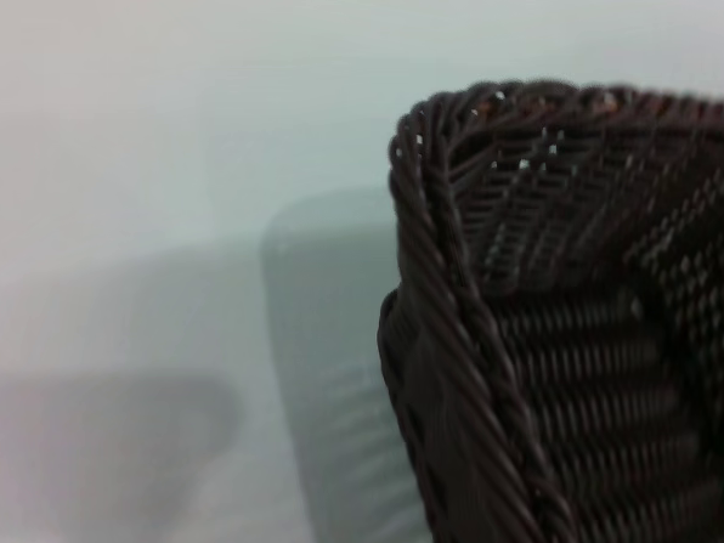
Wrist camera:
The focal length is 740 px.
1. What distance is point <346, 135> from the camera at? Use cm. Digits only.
39.0
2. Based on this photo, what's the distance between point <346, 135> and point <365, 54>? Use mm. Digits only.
61
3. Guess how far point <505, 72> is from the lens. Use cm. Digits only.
42.8
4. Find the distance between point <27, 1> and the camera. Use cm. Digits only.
39.1
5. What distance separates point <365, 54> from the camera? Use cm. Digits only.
42.1
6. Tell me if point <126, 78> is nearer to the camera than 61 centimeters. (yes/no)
yes
